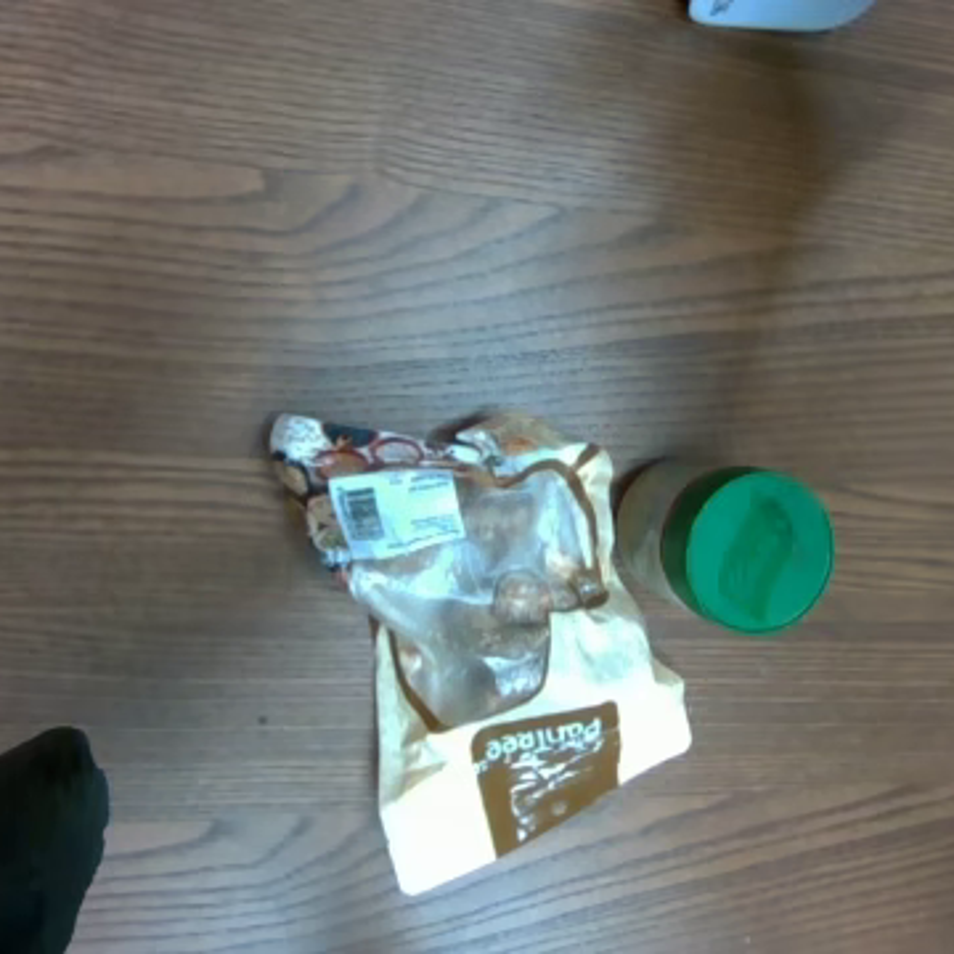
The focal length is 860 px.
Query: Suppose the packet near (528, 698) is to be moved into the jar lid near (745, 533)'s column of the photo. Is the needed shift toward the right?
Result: Yes
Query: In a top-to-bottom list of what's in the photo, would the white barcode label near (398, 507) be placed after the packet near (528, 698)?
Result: No
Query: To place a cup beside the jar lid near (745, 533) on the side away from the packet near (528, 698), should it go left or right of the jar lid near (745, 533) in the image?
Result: Right
